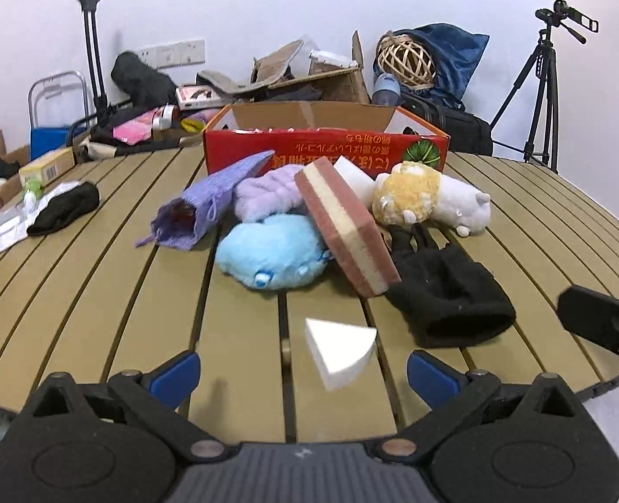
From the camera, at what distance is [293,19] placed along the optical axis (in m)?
0.92

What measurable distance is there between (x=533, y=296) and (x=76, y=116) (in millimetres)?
1418

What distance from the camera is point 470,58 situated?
84.2cm

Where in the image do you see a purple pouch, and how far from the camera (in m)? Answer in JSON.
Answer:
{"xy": [201, 202], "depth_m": 0.262}

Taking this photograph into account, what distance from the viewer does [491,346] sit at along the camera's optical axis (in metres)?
0.20

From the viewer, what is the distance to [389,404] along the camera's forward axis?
0.17 metres

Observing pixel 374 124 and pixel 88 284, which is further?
pixel 374 124

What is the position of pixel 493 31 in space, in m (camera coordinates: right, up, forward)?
(0.739, 0.902, 0.948)

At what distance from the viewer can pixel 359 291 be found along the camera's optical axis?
23.7cm

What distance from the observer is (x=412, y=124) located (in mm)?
524

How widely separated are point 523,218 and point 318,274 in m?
0.33

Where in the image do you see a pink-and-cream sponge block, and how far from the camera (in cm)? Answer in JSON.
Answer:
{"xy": [344, 224], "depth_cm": 20.3}

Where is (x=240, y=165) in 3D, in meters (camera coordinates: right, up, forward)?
(-0.070, 0.088, 0.324)

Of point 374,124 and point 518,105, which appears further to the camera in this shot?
point 518,105

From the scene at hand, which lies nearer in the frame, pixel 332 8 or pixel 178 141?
pixel 178 141

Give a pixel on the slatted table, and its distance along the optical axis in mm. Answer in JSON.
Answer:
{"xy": [87, 312], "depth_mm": 219}

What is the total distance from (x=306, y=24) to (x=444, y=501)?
121.5cm

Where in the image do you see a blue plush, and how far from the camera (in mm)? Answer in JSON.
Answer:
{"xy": [269, 250], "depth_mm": 232}

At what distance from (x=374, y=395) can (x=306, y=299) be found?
0.301 ft

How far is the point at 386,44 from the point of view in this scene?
2.976 ft

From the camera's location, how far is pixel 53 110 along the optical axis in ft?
3.02

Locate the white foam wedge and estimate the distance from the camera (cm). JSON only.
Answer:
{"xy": [340, 345], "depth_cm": 18.1}

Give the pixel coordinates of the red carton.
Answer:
[324,152]
